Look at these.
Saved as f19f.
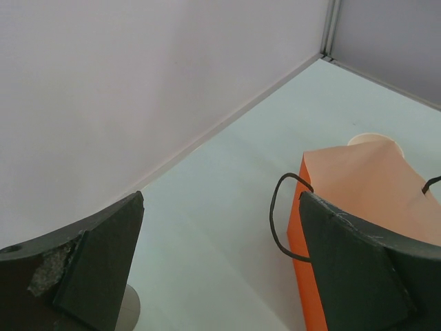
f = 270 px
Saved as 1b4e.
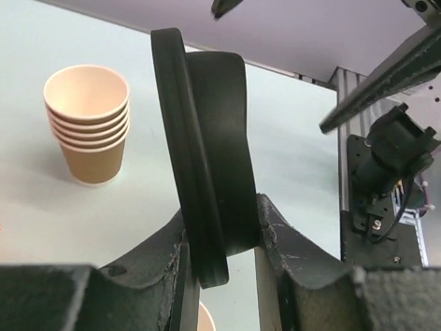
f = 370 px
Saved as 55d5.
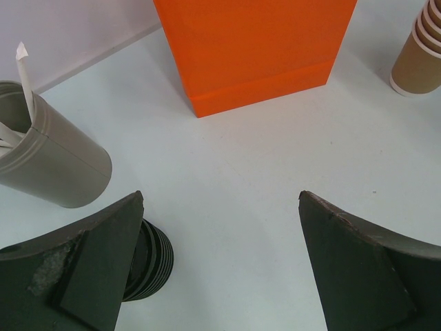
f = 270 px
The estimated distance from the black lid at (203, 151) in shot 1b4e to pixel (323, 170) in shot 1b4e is 527 millimetres.
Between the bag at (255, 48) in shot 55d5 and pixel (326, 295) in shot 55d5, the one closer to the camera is pixel (326, 295) in shot 55d5.
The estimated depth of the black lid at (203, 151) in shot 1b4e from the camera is 91 millimetres.
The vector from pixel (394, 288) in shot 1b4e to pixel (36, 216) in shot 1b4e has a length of 477 millimetres.
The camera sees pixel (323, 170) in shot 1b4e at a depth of 589 millimetres.
